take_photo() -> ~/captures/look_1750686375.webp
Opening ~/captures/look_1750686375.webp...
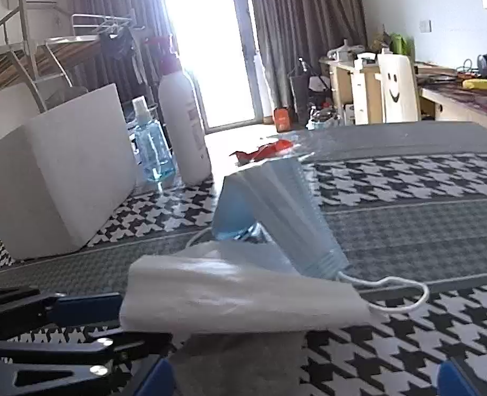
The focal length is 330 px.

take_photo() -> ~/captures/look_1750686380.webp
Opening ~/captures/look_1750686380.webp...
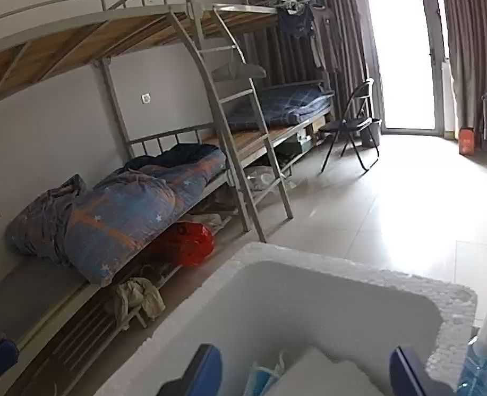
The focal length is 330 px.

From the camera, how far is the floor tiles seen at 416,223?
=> 174.0 cm
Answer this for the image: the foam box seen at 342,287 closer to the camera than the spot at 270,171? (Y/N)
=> Y
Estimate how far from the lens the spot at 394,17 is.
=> 283.2 cm
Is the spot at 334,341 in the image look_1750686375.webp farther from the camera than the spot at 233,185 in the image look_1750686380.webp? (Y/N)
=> N
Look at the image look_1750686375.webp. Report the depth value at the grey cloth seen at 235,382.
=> 12.4 cm
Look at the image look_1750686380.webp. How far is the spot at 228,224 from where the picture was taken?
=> 228.0 cm
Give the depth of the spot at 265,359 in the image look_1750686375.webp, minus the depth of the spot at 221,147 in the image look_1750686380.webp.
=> -181.8 cm
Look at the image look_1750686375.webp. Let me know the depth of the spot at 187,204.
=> 36.6 cm
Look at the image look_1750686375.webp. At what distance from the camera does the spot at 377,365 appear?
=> 13.5 cm
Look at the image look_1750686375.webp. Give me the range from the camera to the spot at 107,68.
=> 358.5 cm
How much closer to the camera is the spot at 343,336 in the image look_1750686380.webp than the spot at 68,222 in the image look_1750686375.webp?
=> 12.3 cm
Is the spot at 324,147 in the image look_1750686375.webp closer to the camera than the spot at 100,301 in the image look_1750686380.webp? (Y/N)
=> Y
